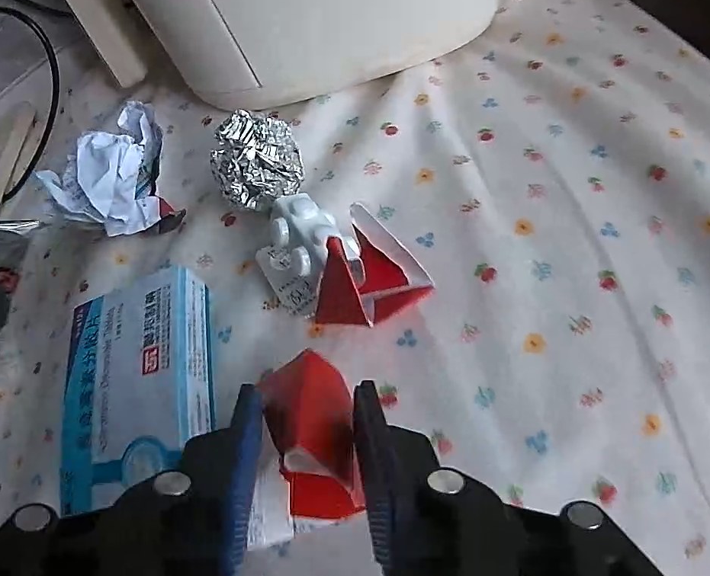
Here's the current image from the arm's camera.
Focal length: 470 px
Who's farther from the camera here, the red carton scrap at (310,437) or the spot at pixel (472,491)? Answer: the red carton scrap at (310,437)
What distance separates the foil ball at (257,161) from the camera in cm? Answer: 18.7 centimetres
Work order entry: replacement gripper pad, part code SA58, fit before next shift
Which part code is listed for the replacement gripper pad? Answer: The part code listed is SA58.
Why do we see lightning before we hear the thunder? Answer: Light travels through air far faster than sound does, so the flash reaches us first.
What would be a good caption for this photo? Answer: A robot gripper reaches for a scrap of red card among litter on a patterned cloth.
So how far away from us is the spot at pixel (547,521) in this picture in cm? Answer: 6.9 centimetres
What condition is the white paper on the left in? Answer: Crumpled up
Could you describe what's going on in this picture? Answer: A dark two-fingered gripper is closing around a piece of red and white folded card on a cloth printed with small fruit and flowers. Around it lie a blue and white box with Chinese writing, some crushed foil, wadded paper and another red piece of card. The base of a large off-white object stands at the back.
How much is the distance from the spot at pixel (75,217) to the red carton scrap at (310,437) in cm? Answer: 15.6 centimetres
